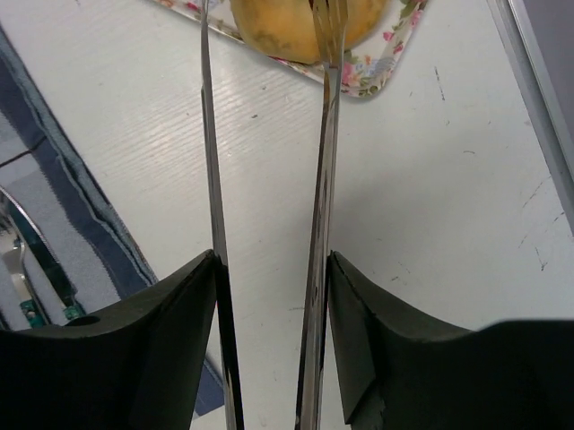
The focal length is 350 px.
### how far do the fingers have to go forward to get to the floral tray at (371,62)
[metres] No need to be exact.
I'd say 0.18 m.

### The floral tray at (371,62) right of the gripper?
yes

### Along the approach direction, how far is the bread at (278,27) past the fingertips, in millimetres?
It's 155 mm.

